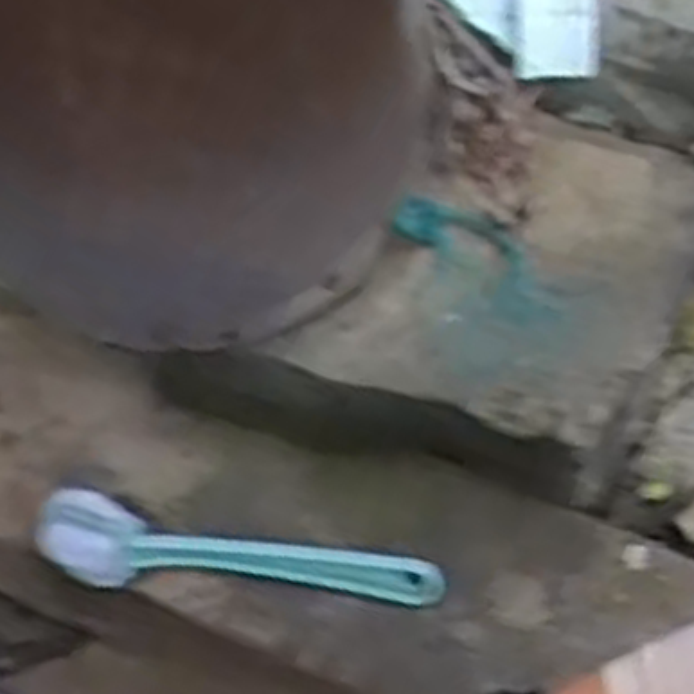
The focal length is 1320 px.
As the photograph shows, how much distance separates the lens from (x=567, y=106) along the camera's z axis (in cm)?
74.3

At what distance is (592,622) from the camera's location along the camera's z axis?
680mm

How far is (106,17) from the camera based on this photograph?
434mm

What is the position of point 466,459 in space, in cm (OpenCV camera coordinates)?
(6.5, 6.1, 72.1)

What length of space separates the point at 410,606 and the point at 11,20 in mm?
376

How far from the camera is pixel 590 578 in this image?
2.252 ft

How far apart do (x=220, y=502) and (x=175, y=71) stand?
34.0 cm

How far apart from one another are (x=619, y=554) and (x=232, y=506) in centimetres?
21.4

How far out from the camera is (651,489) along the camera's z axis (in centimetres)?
75.4

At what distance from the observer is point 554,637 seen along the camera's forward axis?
0.678 m

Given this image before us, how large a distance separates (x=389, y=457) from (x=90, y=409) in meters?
0.175

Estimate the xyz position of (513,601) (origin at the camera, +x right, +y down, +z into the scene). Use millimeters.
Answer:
(86, 132, 687)

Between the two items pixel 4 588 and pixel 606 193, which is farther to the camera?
pixel 4 588

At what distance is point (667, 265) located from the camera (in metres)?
0.688

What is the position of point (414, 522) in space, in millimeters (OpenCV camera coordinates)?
(38, 98, 741)

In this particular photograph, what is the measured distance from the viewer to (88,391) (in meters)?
0.770

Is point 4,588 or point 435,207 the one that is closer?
point 435,207

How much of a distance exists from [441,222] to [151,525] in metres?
0.224

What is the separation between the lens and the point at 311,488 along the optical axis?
2.473ft

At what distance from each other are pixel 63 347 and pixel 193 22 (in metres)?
0.373
